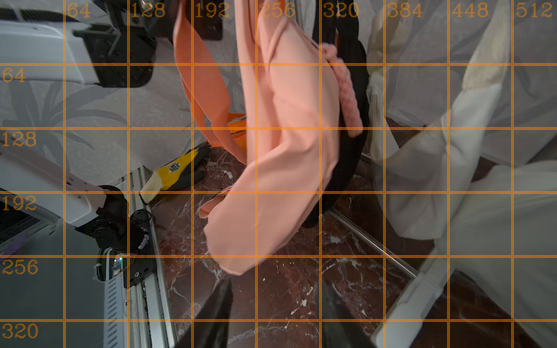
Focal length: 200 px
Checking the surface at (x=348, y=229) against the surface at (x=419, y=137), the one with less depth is the surface at (x=419, y=137).
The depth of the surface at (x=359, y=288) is 0.336m.
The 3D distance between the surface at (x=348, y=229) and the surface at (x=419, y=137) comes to 0.236m.
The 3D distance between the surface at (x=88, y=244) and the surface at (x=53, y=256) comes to 0.104m.
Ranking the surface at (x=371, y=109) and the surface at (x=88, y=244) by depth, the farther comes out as the surface at (x=88, y=244).
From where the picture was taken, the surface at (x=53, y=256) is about 0.542m away.
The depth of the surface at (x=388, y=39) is 0.256m.
